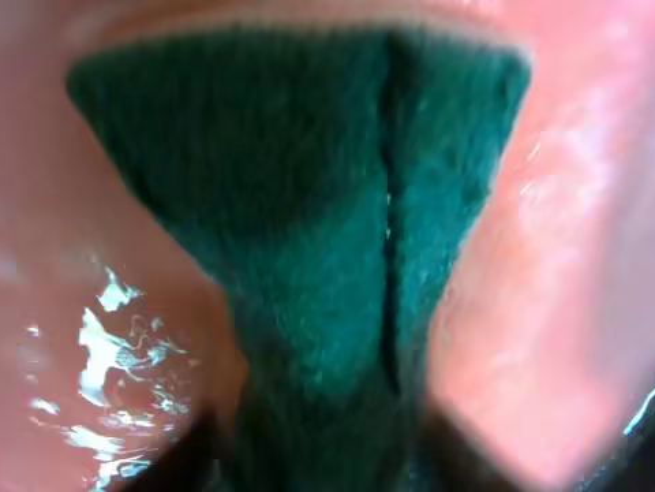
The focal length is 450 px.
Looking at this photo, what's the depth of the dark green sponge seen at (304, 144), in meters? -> 0.06
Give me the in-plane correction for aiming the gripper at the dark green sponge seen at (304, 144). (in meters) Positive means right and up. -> [0.00, 0.06]
